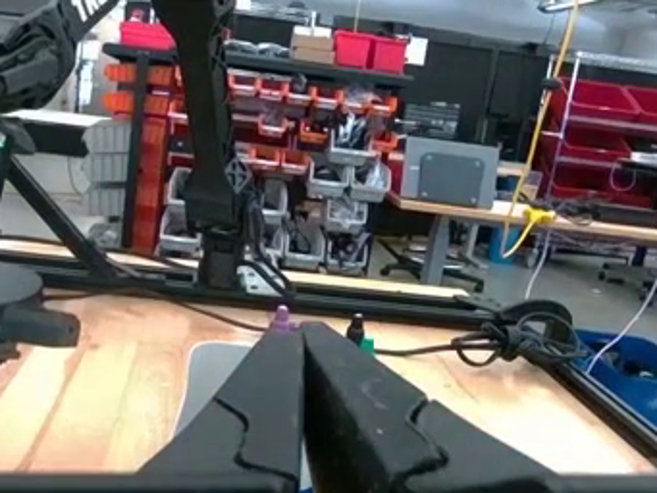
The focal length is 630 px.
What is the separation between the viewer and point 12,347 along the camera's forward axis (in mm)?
340

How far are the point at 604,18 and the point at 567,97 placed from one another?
1.794 m

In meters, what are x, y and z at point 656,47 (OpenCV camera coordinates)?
(2.444, -1.513, 5.085)

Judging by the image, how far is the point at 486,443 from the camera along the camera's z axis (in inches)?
2.67

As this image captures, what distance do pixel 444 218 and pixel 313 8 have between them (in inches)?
115.52

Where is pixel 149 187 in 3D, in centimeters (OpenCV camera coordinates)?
(-73.6, -24.1, 248.4)

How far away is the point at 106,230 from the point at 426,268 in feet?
4.581

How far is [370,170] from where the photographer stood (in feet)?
7.505

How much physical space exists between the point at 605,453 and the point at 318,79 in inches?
73.97

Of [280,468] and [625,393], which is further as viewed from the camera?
[625,393]

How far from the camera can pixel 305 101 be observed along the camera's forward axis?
87.22 inches

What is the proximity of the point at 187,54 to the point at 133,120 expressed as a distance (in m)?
1.957

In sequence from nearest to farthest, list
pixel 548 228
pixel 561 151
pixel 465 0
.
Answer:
pixel 548 228
pixel 561 151
pixel 465 0

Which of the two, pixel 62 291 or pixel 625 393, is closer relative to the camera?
pixel 62 291

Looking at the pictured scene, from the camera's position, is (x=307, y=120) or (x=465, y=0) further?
(x=465, y=0)

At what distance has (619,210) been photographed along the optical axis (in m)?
2.743

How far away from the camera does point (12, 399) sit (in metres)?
0.462

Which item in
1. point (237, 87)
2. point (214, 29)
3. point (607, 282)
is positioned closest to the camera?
point (214, 29)

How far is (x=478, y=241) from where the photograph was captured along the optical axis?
12.639 feet

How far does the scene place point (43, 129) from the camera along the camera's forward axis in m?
3.325

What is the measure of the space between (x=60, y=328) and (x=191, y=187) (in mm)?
390

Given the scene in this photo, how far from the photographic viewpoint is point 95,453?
16.48 inches

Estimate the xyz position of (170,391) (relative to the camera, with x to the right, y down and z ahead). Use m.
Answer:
(-0.136, 0.125, 0.523)
